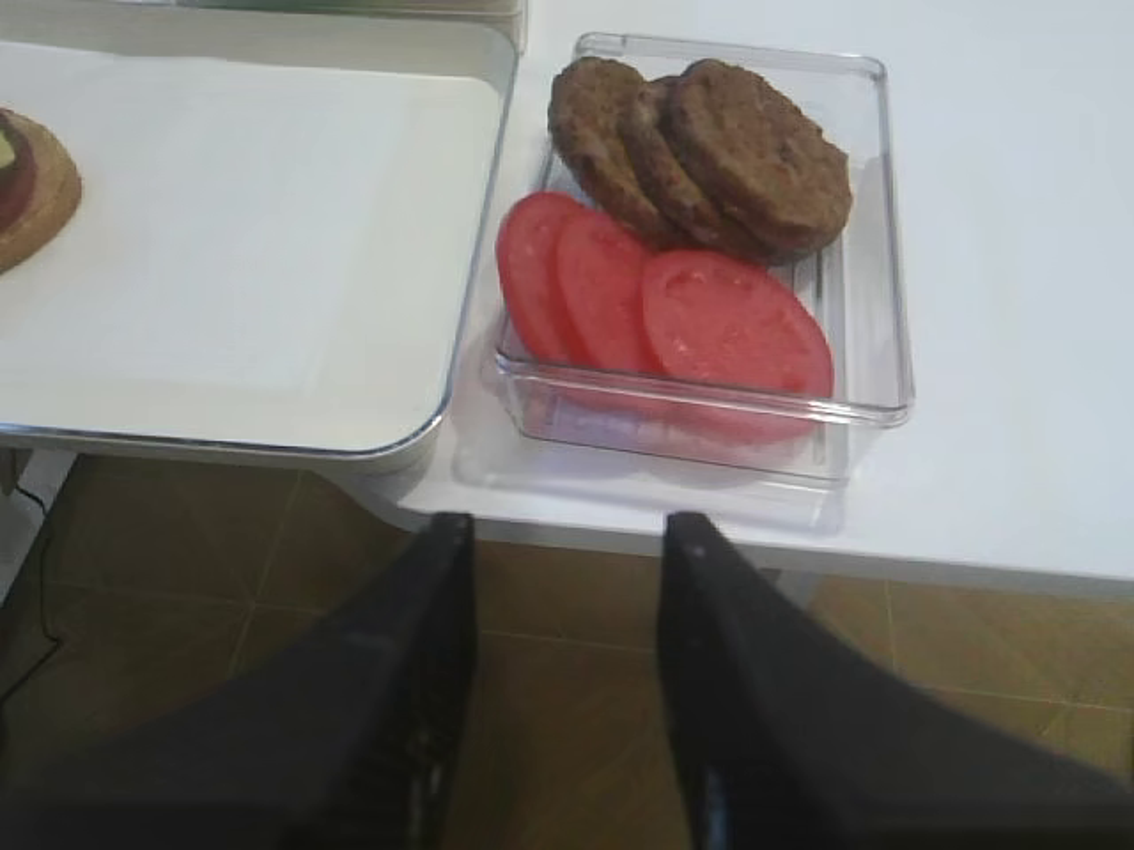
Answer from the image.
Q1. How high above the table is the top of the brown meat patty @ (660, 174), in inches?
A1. 2.3 in

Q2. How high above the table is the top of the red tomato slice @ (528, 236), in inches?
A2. 2.3 in

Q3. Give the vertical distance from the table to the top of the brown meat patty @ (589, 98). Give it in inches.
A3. 2.5 in

